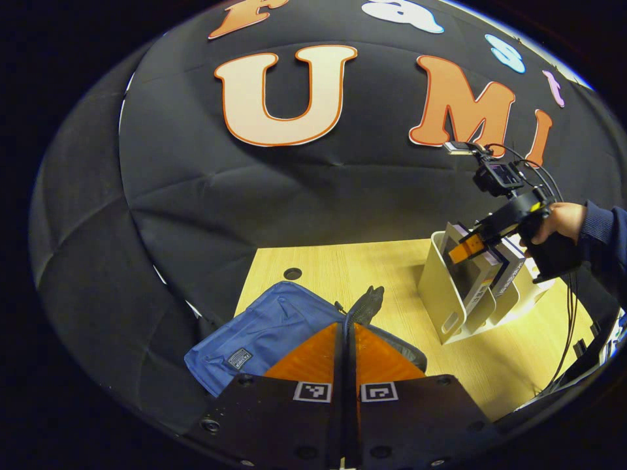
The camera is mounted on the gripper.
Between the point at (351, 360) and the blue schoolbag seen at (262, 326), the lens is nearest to the point at (351, 360).
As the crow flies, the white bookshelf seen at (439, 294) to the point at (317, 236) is 17 inches.
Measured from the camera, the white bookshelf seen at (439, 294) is 16 inches away.
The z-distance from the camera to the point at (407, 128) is 16 inches.
